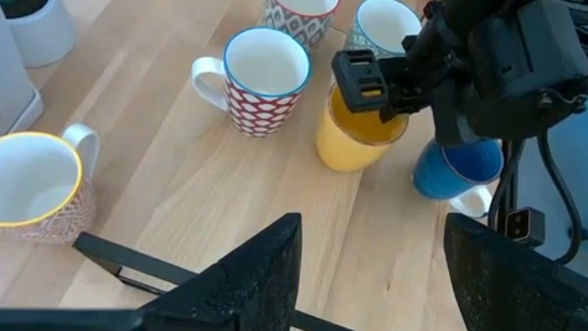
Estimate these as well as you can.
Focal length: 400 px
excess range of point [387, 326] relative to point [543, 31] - 24.4 cm
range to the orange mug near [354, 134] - 43.2 cm
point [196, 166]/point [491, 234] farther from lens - Point [196, 166]
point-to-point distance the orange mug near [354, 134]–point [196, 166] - 17.8 cm
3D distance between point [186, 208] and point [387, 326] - 26.8 cm
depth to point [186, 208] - 43.6 cm
